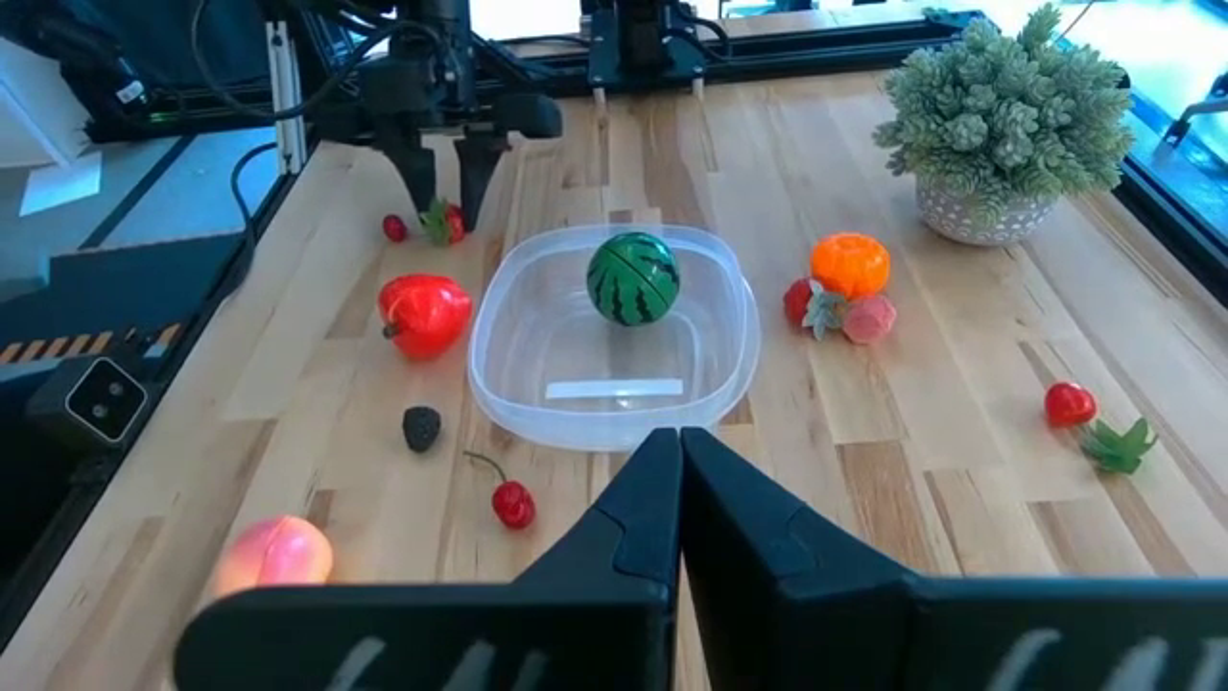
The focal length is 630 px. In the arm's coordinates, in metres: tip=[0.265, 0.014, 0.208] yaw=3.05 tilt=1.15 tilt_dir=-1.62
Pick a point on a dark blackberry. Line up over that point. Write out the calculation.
Dark blackberry: pixel (419, 427)
Where the gripper would land: below the image
Error right in the image ≈ -0.157 m
Error up in the image ≈ 0.171 m
Image right, in the arm's axes = (cos(yaw), sin(yaw)) = (cos(3.05), sin(3.05)) = (-0.996, 0.091)
Image up, in the arm's axes = (-sin(yaw), cos(yaw)) = (-0.091, -0.996)
Move = error right * image right + error up * image up = -0.157 * (-0.996, 0.091) + 0.171 * (-0.091, -0.996) = (0.141, -0.185) m
Target = tip + move = (0.265, 0.014) + (0.141, -0.185) = (0.406, -0.171) m
Distance to move = sqrt(0.141^2 + (-0.185)^2) = 0.233 m
Lined up already (within 0.02 m)? 0.233 >= 0.02, so no
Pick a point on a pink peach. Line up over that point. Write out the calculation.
Pink peach: pixel (279, 553)
Where the gripper would land: below the image
Error right in the image ≈ -0.199 m
Error up in the image ≈ 0.079 m
Image right, in the arm's axes = (cos(yaw), sin(yaw)) = (cos(3.05), sin(3.05)) = (-0.996, 0.091)
Image up, in the arm's axes = (-sin(yaw), cos(yaw)) = (-0.091, -0.996)
Move = error right * image right + error up * image up = -0.199 * (-0.996, 0.091) + 0.079 * (-0.091, -0.996) = (0.191, -0.097) m
Target = tip + move = (0.265, 0.014) + (0.191, -0.097) = (0.456, -0.083) m
Distance to move = sqrt(0.191^2 + (-0.097)^2) = 0.214 m
Lined up already (within 0.02 m)? 0.214 >= 0.02, so no
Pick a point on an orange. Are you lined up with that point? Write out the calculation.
Orange: pixel (845, 265)
Where the gripper would land: below the image
Error right in the image ≈ 0.120 m
Error up in the image ≈ 0.273 m
Image right, in the arm's axes = (cos(yaw), sin(yaw)) = (cos(3.05), sin(3.05)) = (-0.996, 0.091)
Image up, in the arm's axes = (-sin(yaw), cos(yaw)) = (-0.091, -0.996)
Move = error right * image right + error up * image up = 0.120 * (-0.996, 0.091) + 0.273 * (-0.091, -0.996) = (-0.144, -0.261) m
Target = tip + move = (0.265, 0.014) + (-0.144, -0.261) = (0.121, -0.247) m
Distance to move = sqrt((-0.144)^2 + (-0.261)^2) = 0.298 m
Lined up (within 0.02 m)? 0.298 >= 0.02, so no
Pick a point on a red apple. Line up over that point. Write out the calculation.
Red apple: pixel (426, 311)
Where the gripper would land: below the image
Error right in the image ≈ -0.162 m
Error up in the image ≈ 0.248 m
Image right, in the arm's axes = (cos(yaw), sin(yaw)) = (cos(3.05), sin(3.05)) = (-0.996, 0.091)
Image up, in the arm's axes = (-sin(yaw), cos(yaw)) = (-0.091, -0.996)
Move = error right * image right + error up * image up = -0.162 * (-0.996, 0.091) + 0.248 * (-0.091, -0.996) = (0.139, -0.262) m
Target = tip + move = (0.265, 0.014) + (0.139, -0.262) = (0.404, -0.248) m
Distance to move = sqrt(0.139^2 + (-0.262)^2) = 0.297 m
Lined up already (within 0.02 m)? 0.297 >= 0.02, so no
